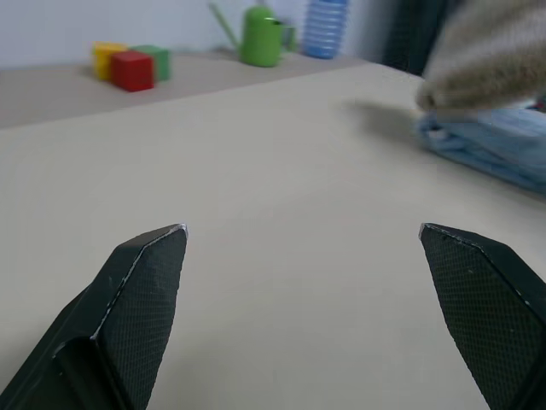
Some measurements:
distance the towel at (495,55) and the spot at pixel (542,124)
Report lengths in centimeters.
8.3 cm

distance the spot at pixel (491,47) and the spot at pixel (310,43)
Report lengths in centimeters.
45.8 cm

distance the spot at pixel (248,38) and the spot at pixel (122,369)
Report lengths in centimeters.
57.9 cm

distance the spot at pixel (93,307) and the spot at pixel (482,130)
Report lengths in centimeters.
37.6 cm

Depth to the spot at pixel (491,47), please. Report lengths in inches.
11.7 in

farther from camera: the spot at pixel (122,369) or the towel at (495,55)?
the towel at (495,55)

